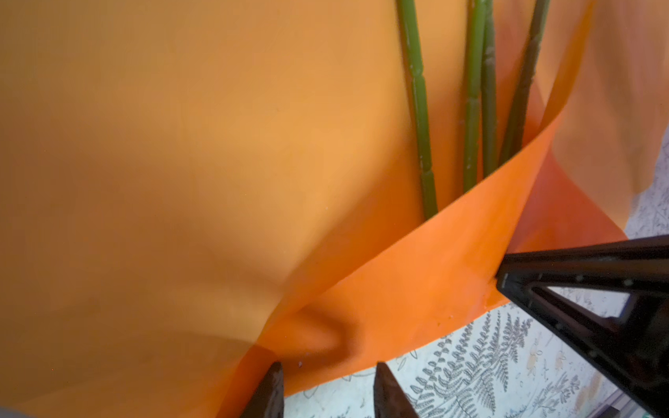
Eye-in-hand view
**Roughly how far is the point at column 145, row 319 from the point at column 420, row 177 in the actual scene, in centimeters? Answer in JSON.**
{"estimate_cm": 10.9}

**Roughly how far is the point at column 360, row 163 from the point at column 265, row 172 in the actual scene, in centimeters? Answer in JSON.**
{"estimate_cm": 3.6}

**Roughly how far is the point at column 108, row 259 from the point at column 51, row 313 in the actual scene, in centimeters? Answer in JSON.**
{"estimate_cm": 1.6}

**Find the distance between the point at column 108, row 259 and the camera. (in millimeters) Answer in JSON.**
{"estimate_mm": 66}

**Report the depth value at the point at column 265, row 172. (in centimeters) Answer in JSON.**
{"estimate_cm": 8.3}

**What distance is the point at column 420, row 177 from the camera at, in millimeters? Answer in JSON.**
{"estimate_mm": 117}

